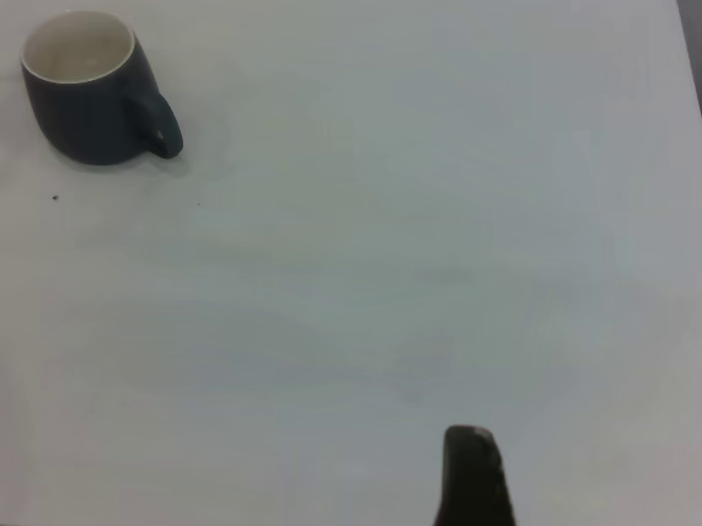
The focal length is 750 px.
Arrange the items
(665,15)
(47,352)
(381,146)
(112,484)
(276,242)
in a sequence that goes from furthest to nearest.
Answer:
(665,15) > (381,146) > (276,242) > (47,352) > (112,484)

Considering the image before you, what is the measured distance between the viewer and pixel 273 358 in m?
0.52

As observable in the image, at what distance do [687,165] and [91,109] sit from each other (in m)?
0.47

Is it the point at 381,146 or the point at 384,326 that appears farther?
the point at 381,146

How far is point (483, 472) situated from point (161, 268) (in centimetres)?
47.3

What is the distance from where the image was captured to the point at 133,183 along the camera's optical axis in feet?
1.94

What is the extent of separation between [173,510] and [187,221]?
0.22 metres

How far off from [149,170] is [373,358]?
0.24m

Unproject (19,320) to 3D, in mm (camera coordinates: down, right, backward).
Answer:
(40, -232, -525)

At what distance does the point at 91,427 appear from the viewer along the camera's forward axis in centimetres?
48.6

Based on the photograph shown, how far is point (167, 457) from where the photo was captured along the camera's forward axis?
476mm

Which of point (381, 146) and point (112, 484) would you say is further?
point (381, 146)

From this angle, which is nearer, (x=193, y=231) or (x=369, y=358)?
(x=369, y=358)

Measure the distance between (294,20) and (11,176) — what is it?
0.29 meters

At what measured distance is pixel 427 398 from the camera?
1.650 ft

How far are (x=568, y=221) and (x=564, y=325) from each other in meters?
0.09

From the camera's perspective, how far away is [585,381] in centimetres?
51.4

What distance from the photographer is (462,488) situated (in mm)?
102

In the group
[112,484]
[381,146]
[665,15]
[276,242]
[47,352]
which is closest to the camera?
[112,484]

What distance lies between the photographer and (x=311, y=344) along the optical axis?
52.2 cm

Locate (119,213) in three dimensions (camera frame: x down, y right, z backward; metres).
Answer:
(-0.038, -0.178, -0.577)

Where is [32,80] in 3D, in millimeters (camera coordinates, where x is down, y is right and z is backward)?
(-127, -222, -526)

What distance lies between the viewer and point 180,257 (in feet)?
1.83
